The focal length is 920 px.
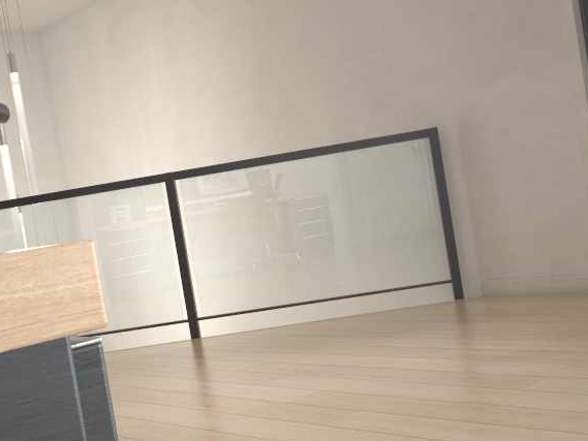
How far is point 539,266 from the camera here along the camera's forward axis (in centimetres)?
505

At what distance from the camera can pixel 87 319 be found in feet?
1.36

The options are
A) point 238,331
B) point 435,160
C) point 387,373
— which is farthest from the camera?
point 238,331

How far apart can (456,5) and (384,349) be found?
84.2 inches

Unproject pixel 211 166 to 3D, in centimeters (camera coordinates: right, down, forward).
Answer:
(-49, -32, 539)

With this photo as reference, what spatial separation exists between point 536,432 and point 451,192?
296cm

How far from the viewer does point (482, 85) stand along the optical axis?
5.16m

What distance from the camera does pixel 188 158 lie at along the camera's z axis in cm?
725

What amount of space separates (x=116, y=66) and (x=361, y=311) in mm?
3269

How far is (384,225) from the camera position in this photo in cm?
537

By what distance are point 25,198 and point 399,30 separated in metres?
2.46

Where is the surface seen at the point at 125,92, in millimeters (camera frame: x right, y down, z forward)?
(-1442, -1097, 7784)

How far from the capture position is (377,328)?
475cm

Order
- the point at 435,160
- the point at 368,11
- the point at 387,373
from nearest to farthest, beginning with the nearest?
the point at 387,373
the point at 435,160
the point at 368,11

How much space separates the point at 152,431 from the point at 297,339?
166 cm

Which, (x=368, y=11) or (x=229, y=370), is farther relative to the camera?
(x=368, y=11)

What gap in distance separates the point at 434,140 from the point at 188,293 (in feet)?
5.54

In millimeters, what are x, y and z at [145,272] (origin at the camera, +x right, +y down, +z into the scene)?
(-893, 310, 5450)

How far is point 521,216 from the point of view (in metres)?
5.09

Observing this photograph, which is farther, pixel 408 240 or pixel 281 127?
pixel 281 127

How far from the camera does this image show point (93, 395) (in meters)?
0.42

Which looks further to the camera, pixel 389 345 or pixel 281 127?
pixel 281 127

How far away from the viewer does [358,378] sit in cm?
361
